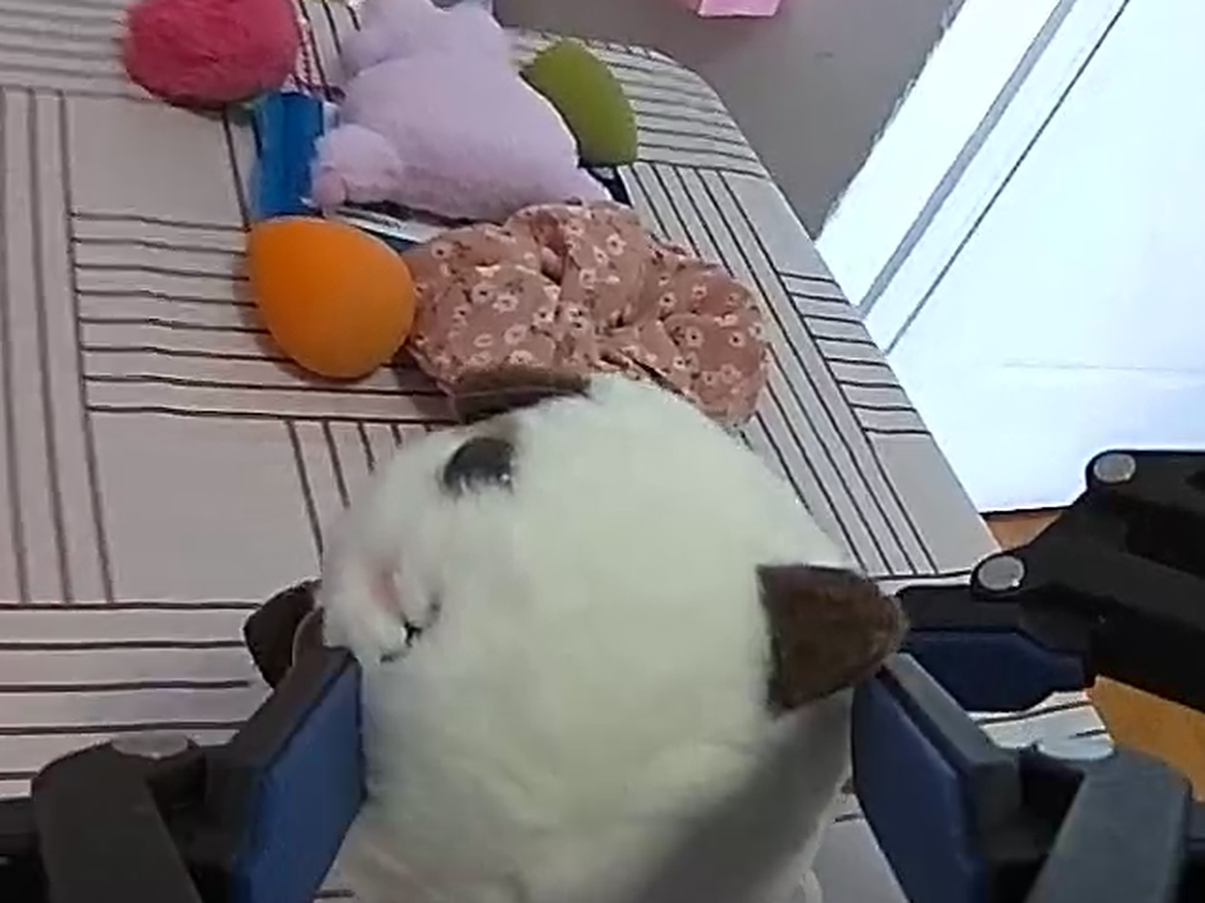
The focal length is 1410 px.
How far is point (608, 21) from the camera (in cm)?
126.6
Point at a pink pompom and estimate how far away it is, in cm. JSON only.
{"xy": [214, 46], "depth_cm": 42.6}
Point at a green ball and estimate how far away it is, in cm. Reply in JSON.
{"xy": [587, 102], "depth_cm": 48.9}
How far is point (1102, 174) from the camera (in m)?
1.137
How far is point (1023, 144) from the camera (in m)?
1.069
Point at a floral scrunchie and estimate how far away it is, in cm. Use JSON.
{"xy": [596, 310], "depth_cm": 40.6}
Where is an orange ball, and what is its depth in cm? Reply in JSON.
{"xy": [323, 300], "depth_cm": 37.1}
